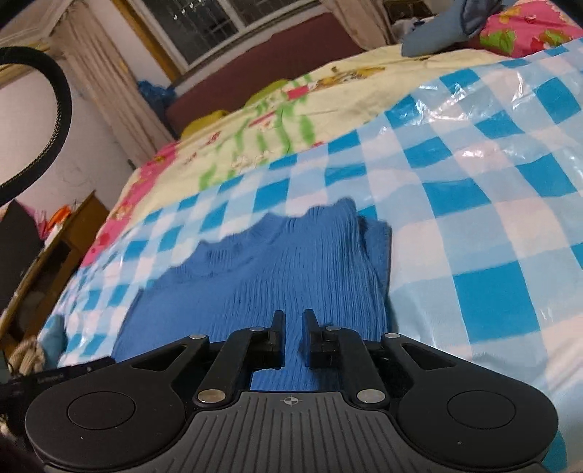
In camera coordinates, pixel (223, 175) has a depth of 53.5 cm.
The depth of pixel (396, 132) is 33.9 cm.
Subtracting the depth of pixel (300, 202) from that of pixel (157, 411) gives -27.7 cm.
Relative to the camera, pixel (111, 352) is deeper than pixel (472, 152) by 6.7 cm.
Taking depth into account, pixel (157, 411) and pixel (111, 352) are 36.0 cm apart.
